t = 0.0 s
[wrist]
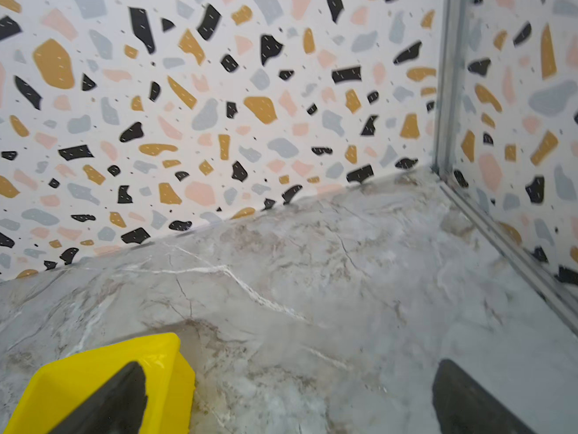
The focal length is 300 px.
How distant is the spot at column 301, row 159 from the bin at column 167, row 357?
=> approx 391 mm
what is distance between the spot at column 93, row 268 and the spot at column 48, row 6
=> ~422 mm
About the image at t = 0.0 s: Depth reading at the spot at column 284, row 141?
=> The depth is 561 mm.
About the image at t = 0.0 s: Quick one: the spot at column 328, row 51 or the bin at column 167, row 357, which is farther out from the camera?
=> The farther one is the spot at column 328, row 51.
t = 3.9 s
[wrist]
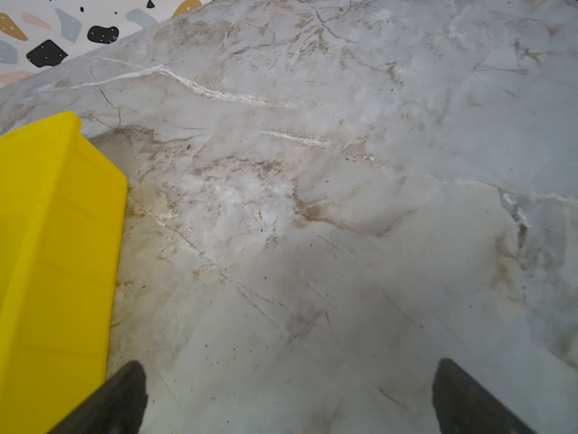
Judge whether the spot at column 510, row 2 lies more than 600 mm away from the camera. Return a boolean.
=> False
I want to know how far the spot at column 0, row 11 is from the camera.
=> Somewhere near 418 mm.
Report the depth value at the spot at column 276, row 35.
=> Maybe 342 mm.
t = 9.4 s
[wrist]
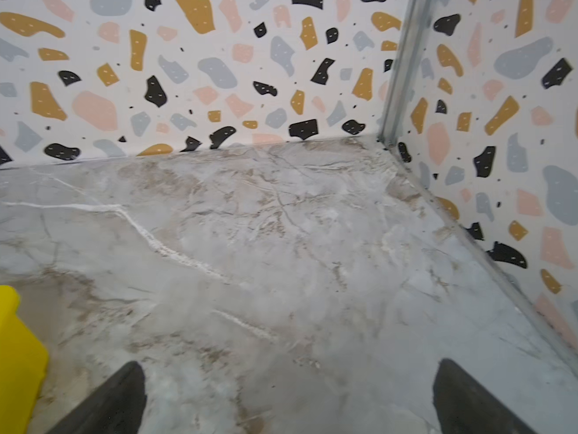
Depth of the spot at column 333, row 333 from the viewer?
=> It's about 270 mm away.
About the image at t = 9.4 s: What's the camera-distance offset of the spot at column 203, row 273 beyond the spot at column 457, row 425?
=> 228 mm farther.
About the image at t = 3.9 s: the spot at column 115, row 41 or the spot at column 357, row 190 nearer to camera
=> Should be the spot at column 357, row 190.
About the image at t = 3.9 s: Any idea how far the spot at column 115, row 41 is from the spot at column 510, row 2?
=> approx 500 mm
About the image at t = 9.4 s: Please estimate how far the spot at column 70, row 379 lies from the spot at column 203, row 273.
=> About 128 mm.
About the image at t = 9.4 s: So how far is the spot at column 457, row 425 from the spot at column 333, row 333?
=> It's about 193 mm.
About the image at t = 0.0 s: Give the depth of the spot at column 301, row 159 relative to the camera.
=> I'd estimate 585 mm.
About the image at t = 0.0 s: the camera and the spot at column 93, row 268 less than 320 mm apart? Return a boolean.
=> False
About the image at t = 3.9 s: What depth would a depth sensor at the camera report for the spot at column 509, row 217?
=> Looks like 188 mm.
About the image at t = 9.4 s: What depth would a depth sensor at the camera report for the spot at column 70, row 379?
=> That's 239 mm.
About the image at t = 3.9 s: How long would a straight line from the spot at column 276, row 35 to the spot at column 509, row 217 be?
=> I get 296 mm.
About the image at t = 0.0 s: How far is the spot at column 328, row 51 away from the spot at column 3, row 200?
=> Close to 646 mm.
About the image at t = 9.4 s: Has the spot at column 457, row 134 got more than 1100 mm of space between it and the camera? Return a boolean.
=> False
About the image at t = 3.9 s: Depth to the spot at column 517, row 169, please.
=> 200 mm, roughly.
